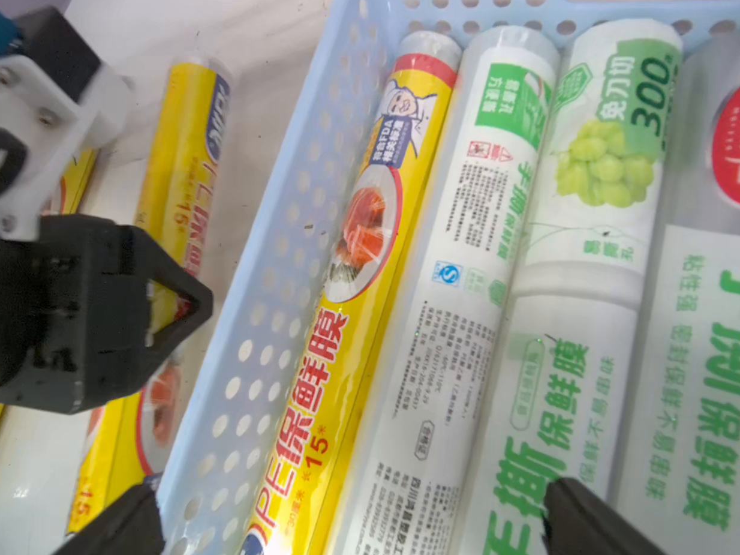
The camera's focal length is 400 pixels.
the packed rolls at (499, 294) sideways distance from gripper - 2.4 inches right
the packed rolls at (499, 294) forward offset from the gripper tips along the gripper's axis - 3.4 inches
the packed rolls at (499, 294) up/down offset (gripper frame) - 0.2 inches up
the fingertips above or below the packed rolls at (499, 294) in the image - below
